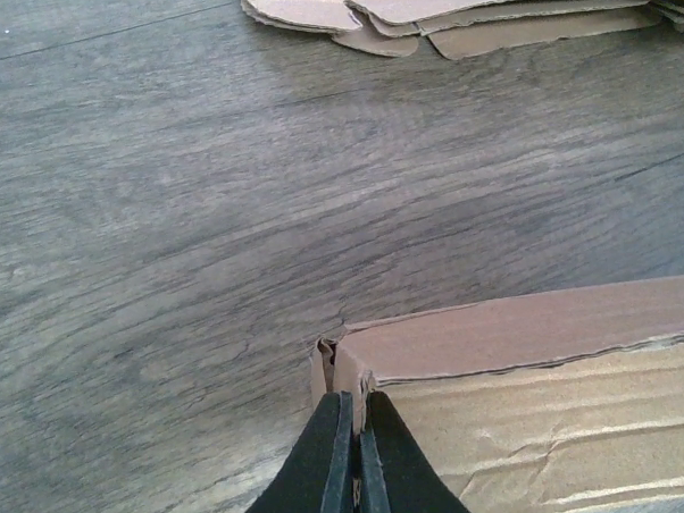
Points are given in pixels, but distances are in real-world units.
The distance of the spot at (248, 27) from the spot at (532, 254) is about 205 mm.
The distance of the spot at (389, 221) from the spot at (202, 220) is about 92 mm.
The distance of the spot at (66, 312) from the spot at (561, 2) is about 296 mm.
